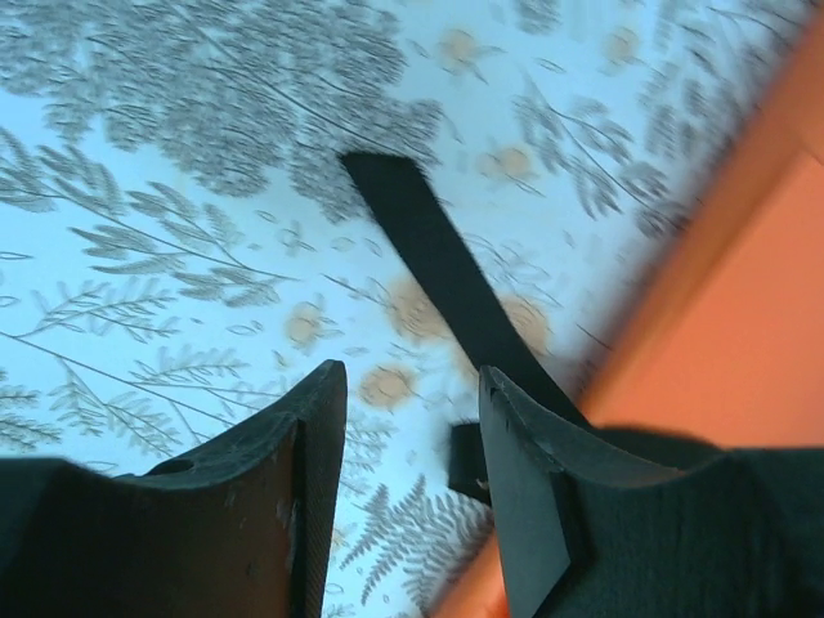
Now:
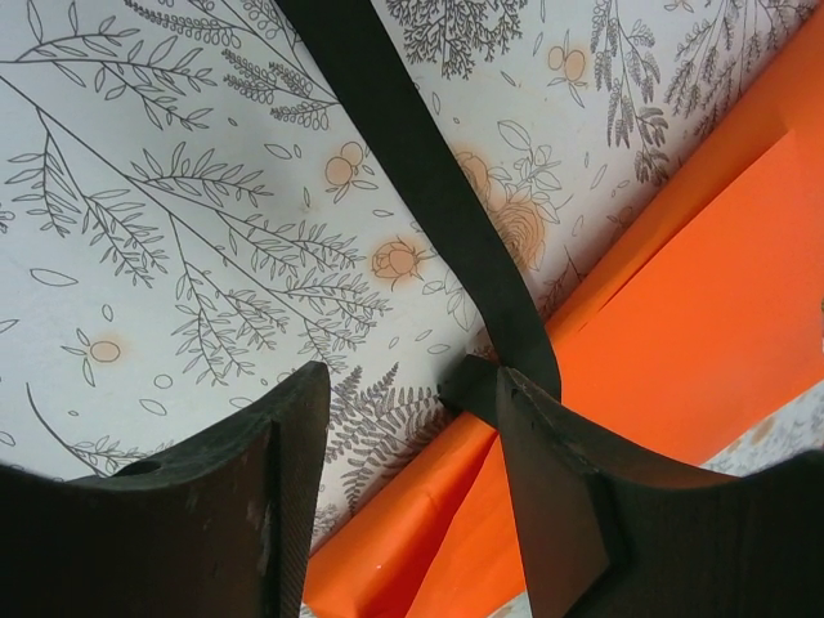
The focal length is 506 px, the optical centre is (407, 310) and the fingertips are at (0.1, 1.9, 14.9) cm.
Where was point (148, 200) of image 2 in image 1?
[150, 394]
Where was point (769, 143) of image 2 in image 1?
[793, 153]
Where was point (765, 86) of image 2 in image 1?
[784, 95]
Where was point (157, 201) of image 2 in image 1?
[157, 394]
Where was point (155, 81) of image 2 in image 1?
[130, 312]
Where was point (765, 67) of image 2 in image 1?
[780, 74]
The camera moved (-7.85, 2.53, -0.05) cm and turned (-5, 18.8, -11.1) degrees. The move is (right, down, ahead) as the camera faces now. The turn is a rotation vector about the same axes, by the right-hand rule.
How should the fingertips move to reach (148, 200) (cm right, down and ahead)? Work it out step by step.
Match in image 1: (150, 394)
Lens distortion: small
Corrected for the turn = (150, 394) rotated by (5, -18.8, 11.1) degrees = (-119, 282)
Shift in x = -119 - 148 = -267 px
Pixels from centre = -119 - 407 = -526 px
Depth = (focal length * move right - pixels from centre * move ahead) / shift = (506 * (-7.85) - (-526) * (-0.05)) / (-267) = (-3972.1 - 26.3) / (-267) = -3998.4 / (-267) = 15.0 cm
Right of the camera = (x - centre x) * depth / focal length = (148 - 407) * 15.0 / 506 = -7.7 cm
Down from the camera = (y - centre y) * depth / focal length = (200 - 310) * 15.0 / 506 = -3.3 cm
From the fingertips = (right, down, depth) - fingertips = (-7.7, -3.3, 15.0) - (0.1, 1.9, 14.9) = (-7.8, -5.2, 0.1) cm
Is that point where the fingertips would close? no
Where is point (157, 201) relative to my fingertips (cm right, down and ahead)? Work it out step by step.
Match in image 1: (157, 394)
Lens distortion: small
Corrected for the turn = (157, 394) rotated by (5, -18.8, 11.1) degrees = (-108, 284)
Shift in x = -108 - 157 = -265 px
Pixels from centre = -108 - 407 = -515 px
Depth = (focal length * move right - pixels from centre * move ahead) / shift = (506 * (-7.85) - (-515) * (-0.05)) / (-265) = (-3972.1 - 25.75) / (-265) = -3997.85 / (-265) = 15.1 cm
Right of the camera = (x - centre x) * depth / focal length = (157 - 407) * 15.1 / 506 = -7.5 cm
Down from the camera = (y - centre y) * depth / focal length = (201 - 310) * 15.1 / 506 = -3.3 cm
From the fingertips = (right, down, depth) - fingertips = (-7.5, -3.3, 15.1) - (0.1, 1.9, 14.9) = (-7.6, -5.2, 0.2) cm
Is that point where the fingertips would close? no
